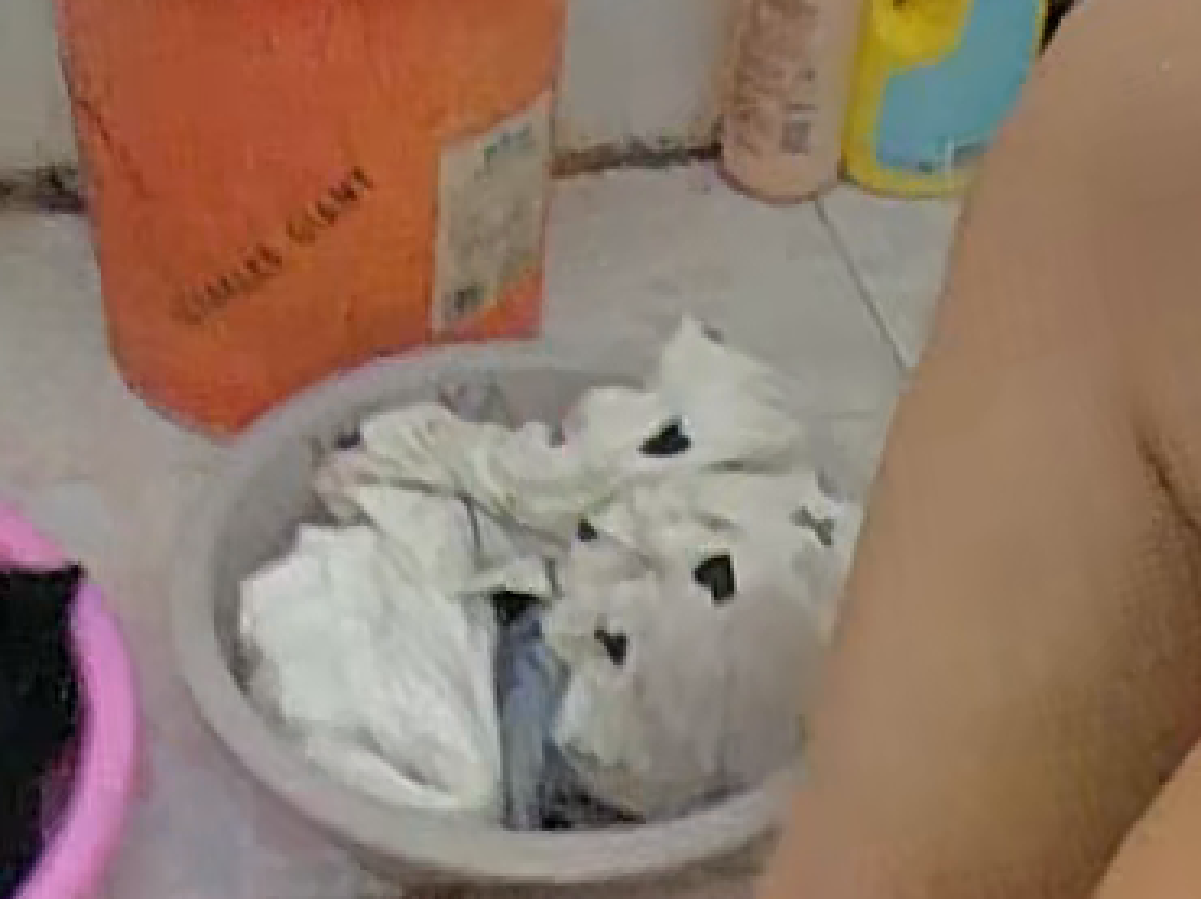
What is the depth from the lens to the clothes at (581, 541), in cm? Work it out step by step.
Opposite edges: (236, 589), (841, 589)
Physical size across the view ≈ 27.2 cm
Apparent size = 841 - 236 = 605 px
Focal length ≈ 1860 px
Distance from the camera = focal length * physical size / apparent size = 1860 * 27.2 / 605 = 83.6 cm
